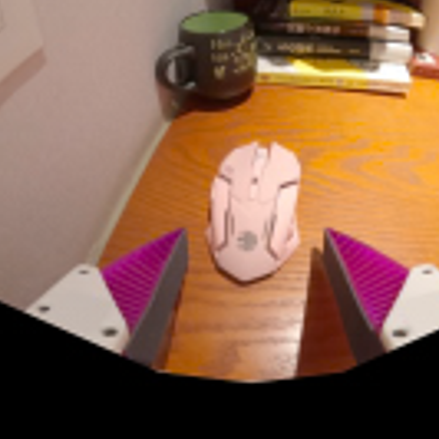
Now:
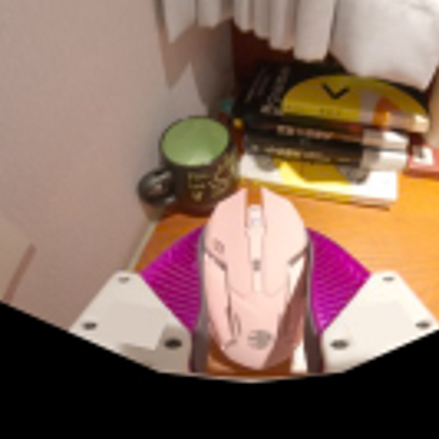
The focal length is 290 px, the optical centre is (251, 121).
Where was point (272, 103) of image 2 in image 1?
[279, 11]
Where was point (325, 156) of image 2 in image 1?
[336, 49]
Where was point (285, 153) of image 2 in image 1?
[297, 49]
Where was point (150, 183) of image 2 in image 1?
[170, 58]
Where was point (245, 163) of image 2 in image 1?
[260, 62]
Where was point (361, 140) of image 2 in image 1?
[367, 32]
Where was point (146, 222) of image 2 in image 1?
[161, 118]
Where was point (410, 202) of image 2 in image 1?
[424, 94]
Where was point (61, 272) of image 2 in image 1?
[66, 116]
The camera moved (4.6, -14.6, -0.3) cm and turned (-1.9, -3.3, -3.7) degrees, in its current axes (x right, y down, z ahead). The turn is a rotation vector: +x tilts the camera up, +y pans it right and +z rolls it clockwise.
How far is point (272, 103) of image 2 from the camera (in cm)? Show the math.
Same point in image 1: (279, 11)
Lens distortion: too large to triangulate
Depth by eye ≈ 40.2 cm
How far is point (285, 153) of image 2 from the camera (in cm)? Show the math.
Same point in image 1: (297, 49)
Lens distortion: small
Corrected for the turn = (297, 49) rotated by (1.9, 3.3, 3.7) degrees = (320, 42)
Shift in y = 42 - 153 = -111 px
Pixels from centre = 42 - 121 = -79 px
Depth = (focal length × move down - pixels from centre × move ahead) / shift = (290 × (-14.6) - (-79) × (-0.3)) / (-111) = (-4234 - 23.7) / (-111) = -4257.7 / (-111) = 38.4 cm
